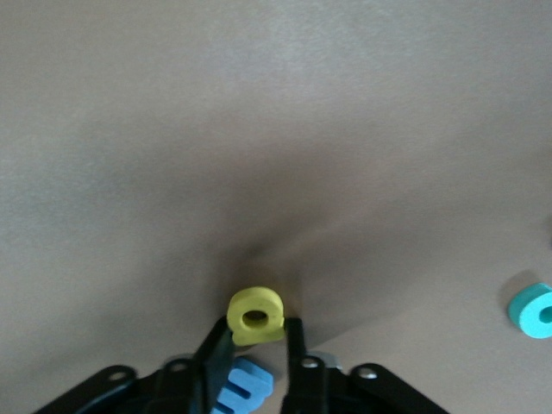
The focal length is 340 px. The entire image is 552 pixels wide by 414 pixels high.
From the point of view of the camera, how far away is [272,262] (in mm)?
145

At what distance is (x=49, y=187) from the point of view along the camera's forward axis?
0.428 ft

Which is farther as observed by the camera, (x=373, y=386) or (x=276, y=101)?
(x=276, y=101)

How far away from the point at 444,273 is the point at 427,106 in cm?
7.4

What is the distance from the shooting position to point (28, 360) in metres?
0.156

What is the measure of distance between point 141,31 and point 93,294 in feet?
0.359

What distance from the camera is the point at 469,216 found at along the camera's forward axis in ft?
0.464

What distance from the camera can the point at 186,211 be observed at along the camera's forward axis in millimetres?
136

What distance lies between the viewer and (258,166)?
0.131 m

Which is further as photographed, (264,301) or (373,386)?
(264,301)

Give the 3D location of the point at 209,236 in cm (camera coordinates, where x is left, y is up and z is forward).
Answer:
(2.9, -1.1, 14.0)

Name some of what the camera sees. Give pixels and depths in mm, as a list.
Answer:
- teal letter (535, 310): 150 mm

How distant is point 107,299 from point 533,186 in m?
0.189

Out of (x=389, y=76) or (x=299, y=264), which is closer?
(x=389, y=76)

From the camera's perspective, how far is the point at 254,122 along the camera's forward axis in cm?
12.6

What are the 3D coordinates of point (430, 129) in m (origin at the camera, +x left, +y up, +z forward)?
(-0.059, 0.031, 0.129)

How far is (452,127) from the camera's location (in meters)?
0.129

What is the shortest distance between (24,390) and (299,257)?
0.150 meters
